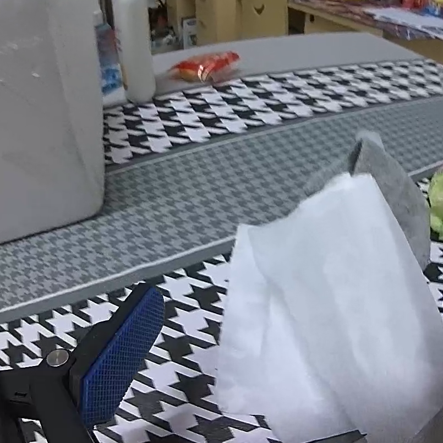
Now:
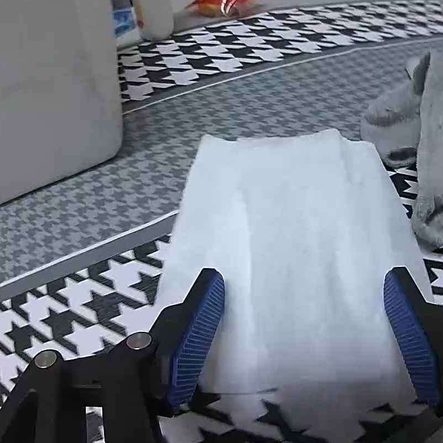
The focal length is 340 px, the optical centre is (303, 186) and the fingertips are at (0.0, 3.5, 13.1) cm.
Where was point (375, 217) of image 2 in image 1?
[298, 276]
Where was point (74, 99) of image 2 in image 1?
[62, 168]
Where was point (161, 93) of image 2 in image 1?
[138, 159]
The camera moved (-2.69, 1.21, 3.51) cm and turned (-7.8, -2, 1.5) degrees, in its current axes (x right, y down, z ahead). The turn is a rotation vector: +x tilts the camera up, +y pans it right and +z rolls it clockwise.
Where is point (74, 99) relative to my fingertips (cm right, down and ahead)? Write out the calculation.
In image 1: (62, 168)
Lens distortion: too large to triangulate
Depth by eye ≈ 13.6 cm
Right of the camera ≈ -11.3 cm
Down from the camera ≈ -4.3 cm
Offset = (right, down, depth) − fingertips = (-11.3, -4.3, 13.6) − (0.0, 3.5, 13.1) = (-11.3, -7.8, 0.5) cm
Between the fingers? no
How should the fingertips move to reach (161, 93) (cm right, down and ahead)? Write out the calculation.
In image 1: (138, 159)
Lens distortion: too large to triangulate
Depth by eye ≈ 22.3 cm
Right of the camera ≈ -10.2 cm
Down from the camera ≈ -6.7 cm
Offset = (right, down, depth) − fingertips = (-10.2, -6.7, 22.3) − (0.0, 3.5, 13.1) = (-10.2, -10.2, 9.2) cm
Between the fingers? no
